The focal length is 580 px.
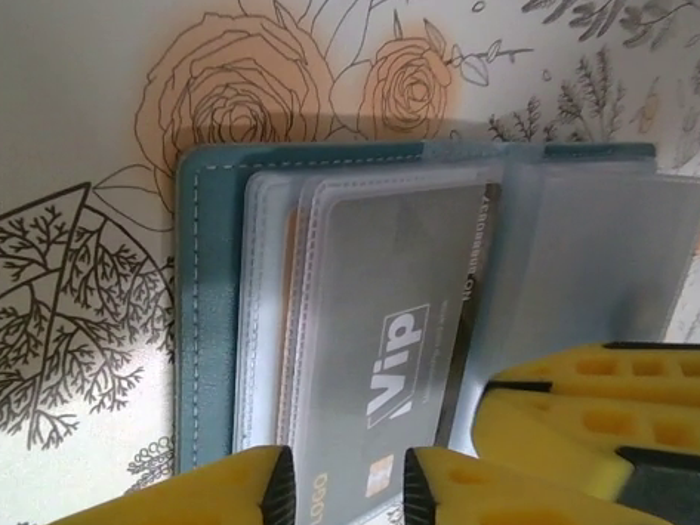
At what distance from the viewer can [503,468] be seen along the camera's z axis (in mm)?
80

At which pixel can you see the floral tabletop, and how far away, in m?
(24,83), 0.080 m

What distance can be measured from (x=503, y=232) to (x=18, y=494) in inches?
4.66

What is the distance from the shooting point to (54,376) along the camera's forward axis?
0.320 feet

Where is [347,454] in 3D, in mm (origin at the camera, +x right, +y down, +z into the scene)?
(-1, 46, 138)

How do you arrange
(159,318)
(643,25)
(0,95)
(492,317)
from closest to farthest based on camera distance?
(0,95) → (159,318) → (492,317) → (643,25)

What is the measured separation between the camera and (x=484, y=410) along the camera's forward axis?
13.9cm

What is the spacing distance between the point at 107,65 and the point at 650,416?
0.123 meters

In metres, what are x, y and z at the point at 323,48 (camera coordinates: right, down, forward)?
(-0.005, -0.041, 0.110)

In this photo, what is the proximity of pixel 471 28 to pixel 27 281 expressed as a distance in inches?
4.21

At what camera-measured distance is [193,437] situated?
0.385 ft

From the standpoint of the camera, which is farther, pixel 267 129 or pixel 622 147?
pixel 622 147

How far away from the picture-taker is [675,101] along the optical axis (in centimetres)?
21.4

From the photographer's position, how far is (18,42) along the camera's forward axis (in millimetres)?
78

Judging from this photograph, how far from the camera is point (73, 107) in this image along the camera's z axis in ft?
0.280

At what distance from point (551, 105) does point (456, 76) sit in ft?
0.142

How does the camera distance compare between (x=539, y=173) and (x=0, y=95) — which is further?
(x=539, y=173)

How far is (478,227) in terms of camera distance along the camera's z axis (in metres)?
0.141
